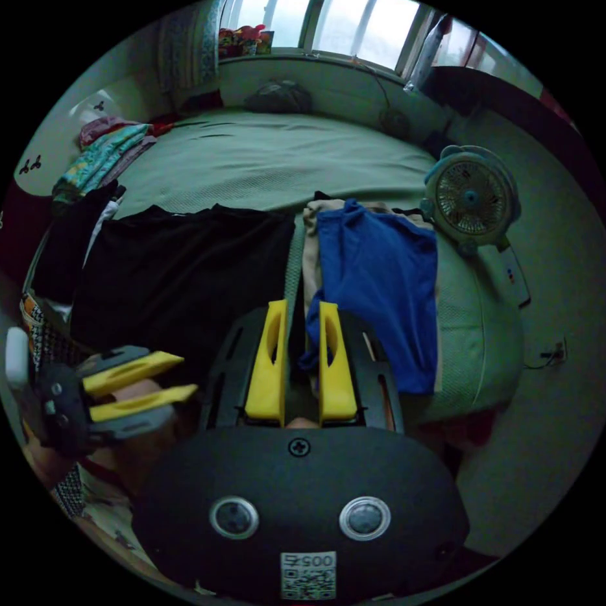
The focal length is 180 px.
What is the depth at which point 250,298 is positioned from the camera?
11.61 inches

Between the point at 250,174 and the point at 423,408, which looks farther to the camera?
the point at 250,174

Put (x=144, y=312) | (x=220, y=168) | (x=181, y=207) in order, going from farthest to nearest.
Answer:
1. (x=220, y=168)
2. (x=181, y=207)
3. (x=144, y=312)

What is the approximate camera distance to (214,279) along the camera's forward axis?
301 millimetres

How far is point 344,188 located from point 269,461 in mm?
542

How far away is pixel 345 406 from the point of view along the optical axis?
6.1 centimetres

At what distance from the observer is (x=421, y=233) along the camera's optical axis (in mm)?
295

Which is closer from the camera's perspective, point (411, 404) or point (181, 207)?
point (411, 404)

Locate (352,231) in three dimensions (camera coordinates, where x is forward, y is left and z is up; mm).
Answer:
(270, -78, 114)

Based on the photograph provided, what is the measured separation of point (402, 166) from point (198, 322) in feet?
3.037

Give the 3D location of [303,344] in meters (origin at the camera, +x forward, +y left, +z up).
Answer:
(0.266, -0.001, -0.061)

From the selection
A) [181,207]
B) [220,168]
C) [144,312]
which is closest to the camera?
[144,312]

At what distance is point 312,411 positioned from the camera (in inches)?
9.86

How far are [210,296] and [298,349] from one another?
174mm

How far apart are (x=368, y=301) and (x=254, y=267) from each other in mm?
202

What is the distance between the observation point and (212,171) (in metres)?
0.420

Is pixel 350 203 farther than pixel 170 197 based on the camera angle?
No

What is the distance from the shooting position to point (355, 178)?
46.3 cm

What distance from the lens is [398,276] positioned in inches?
10.68

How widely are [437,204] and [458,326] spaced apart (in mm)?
356

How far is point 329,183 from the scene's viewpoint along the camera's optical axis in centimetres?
43.3

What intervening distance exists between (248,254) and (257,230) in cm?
4.9

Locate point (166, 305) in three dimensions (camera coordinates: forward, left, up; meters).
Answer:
(0.273, 0.246, -0.003)
